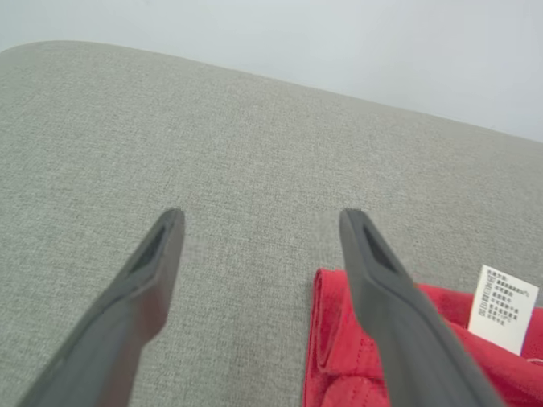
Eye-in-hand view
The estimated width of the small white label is 1.0 in.
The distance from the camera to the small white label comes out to 6.5 in.
